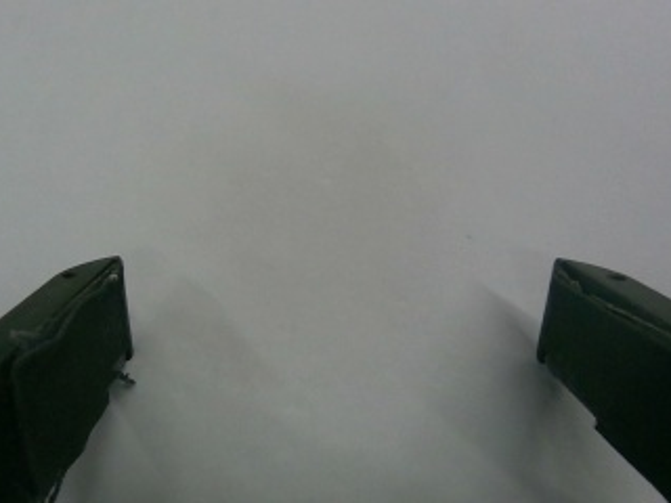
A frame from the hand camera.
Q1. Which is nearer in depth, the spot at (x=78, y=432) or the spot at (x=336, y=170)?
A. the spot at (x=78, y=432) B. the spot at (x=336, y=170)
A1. A

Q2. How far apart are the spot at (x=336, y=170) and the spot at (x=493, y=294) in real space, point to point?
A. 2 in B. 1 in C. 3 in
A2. A

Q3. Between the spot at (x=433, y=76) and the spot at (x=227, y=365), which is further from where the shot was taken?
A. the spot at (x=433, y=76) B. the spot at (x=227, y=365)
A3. A

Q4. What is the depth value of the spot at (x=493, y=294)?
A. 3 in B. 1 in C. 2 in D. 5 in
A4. D

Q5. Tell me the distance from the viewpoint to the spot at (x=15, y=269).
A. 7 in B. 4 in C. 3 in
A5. B

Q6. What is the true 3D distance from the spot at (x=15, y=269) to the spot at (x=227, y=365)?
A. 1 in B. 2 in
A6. B

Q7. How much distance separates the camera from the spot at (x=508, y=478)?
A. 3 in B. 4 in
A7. B

